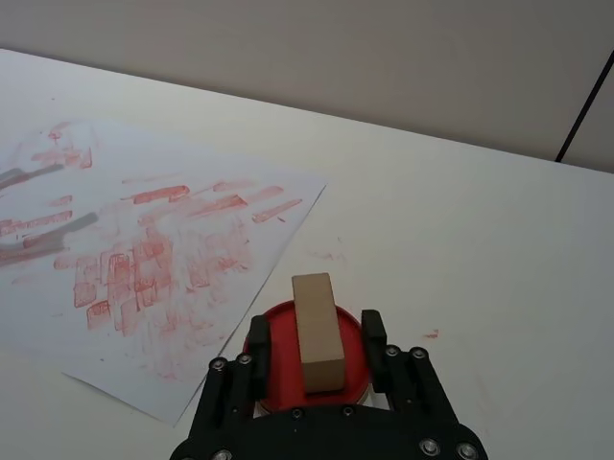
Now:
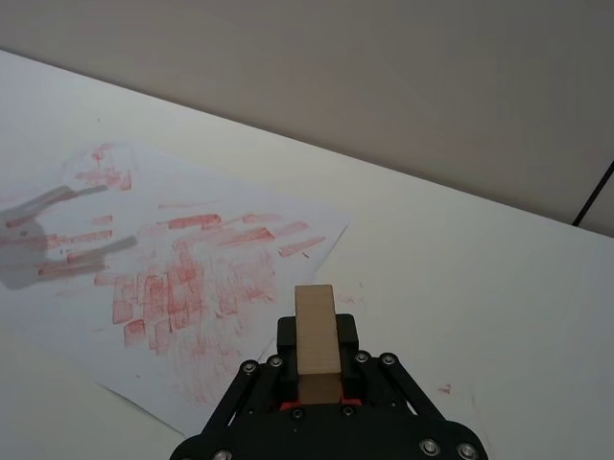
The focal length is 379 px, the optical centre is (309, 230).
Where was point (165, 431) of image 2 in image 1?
[134, 415]
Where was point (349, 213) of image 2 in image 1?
[327, 172]
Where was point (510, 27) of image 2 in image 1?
out of view
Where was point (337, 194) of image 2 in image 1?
[313, 154]
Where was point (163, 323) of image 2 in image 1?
[130, 302]
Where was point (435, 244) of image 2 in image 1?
[419, 197]
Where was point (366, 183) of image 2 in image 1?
[344, 141]
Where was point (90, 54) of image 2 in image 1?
[40, 29]
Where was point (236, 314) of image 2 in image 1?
[208, 286]
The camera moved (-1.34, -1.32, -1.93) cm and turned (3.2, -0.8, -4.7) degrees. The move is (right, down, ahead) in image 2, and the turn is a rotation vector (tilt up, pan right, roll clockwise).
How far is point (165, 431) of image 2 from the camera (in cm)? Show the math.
Same point in image 1: (134, 415)
Lens distortion: small
Corrected for the turn = (134, 415) rotated by (-3.2, 0.8, 4.7) degrees = (120, 425)
Shift in x = 120 − 165 = -45 px
Pixels from centre = 120 − 309 = -189 px
Depth = (focal length × move right − pixels from centre × move ahead) / shift = (379 × (-1.34) − (-189) × (-1.93)) / (-45) = (-507.86 − 364.77) / (-45) = -872.63 / (-45) = 19.4 cm
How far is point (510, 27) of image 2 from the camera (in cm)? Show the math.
Same point in image 1: out of view, so can't triangulate
Depth by eye ≈ 29.3 cm
